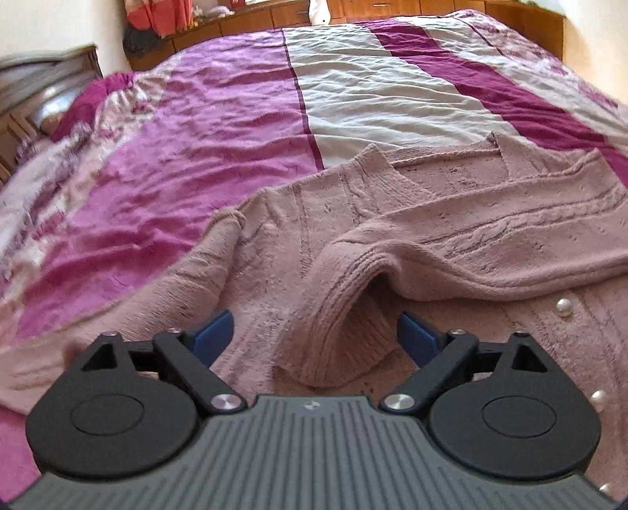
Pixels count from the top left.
Estimate the depth separation of the spot at pixel (327, 294) relative to the spot at pixel (487, 387).
8.7 cm
Between the spot at pixel (249, 277) and the spot at pixel (259, 328), which is nearer the lens?
the spot at pixel (259, 328)
Which has more distance from the camera: the spot at pixel (378, 333) or the spot at pixel (146, 282)?
the spot at pixel (146, 282)
What's the distance from my viewpoint to the spot at pixel (245, 341)?
17.4 cm
